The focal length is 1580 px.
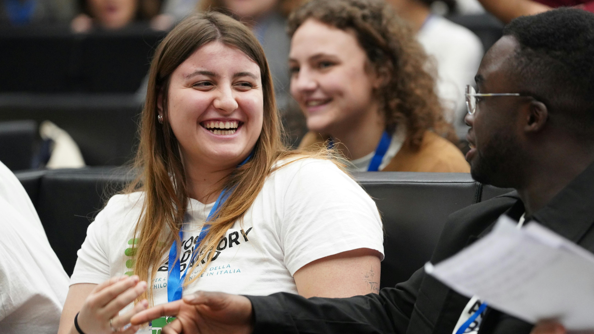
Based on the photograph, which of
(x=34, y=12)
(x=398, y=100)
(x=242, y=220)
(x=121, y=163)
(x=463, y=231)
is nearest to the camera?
(x=463, y=231)

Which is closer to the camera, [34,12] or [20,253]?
[20,253]

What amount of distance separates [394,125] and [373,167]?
0.23 m

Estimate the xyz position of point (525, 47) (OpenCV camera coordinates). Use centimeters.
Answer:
(38, -20, 260)

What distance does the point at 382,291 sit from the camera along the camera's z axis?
314 centimetres

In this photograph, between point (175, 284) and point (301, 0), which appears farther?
point (301, 0)

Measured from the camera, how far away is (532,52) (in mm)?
2578

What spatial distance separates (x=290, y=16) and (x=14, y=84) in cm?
583

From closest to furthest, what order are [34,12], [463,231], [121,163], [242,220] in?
[463,231] < [242,220] < [121,163] < [34,12]

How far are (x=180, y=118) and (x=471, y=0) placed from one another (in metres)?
7.91

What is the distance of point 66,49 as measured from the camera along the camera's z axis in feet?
35.9

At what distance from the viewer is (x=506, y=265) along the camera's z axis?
71.0 inches

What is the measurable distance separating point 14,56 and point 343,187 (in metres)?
8.02

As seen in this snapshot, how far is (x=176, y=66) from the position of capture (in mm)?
3829

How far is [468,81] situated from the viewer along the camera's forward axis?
757 centimetres

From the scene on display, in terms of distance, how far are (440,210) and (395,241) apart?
5.4 inches

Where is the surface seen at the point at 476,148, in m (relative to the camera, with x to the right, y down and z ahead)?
(0.31, -0.03, 2.72)

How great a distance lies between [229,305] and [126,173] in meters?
1.99

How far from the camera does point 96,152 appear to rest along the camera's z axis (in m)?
8.88

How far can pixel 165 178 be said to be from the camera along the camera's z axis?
3.83 metres

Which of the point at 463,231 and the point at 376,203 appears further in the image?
the point at 376,203

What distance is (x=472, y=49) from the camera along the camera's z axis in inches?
303

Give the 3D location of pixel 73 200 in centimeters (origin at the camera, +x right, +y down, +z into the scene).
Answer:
(-68, 10, 480)
